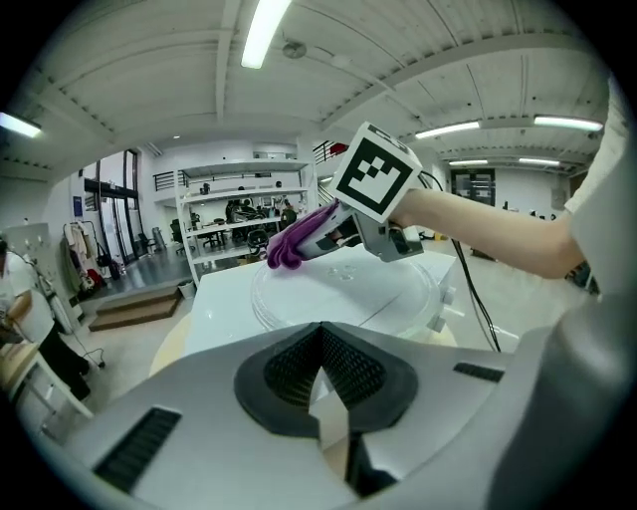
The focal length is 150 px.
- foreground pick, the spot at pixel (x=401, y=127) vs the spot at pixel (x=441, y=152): spot at pixel (x=401, y=127)
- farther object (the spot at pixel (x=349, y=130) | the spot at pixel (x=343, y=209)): spot at pixel (x=349, y=130)
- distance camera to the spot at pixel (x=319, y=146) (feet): 19.4
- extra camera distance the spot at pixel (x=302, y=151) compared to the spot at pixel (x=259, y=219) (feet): 1.4
